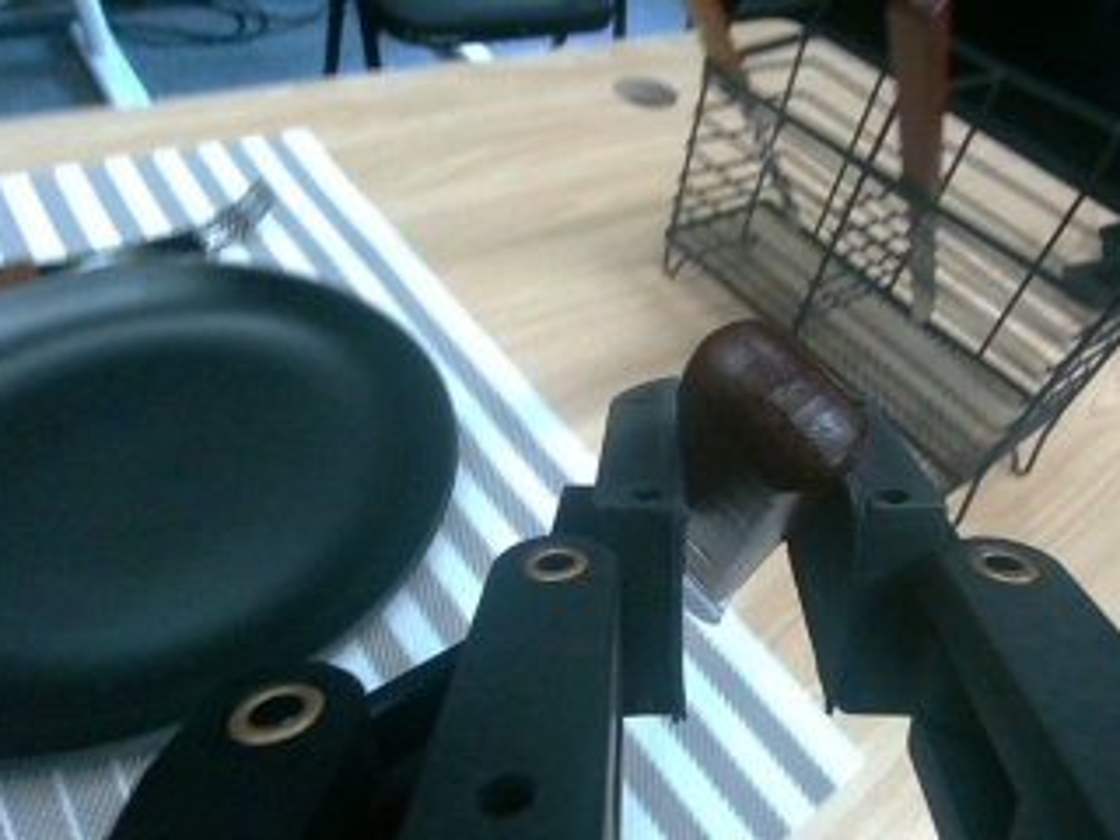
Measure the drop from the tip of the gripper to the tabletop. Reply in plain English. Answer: The drop is 169 mm.
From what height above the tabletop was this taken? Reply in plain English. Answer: The camera is at 255 mm.
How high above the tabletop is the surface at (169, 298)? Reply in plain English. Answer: Its height is 21 mm.
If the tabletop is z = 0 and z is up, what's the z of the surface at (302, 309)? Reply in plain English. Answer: It's 22 mm up.
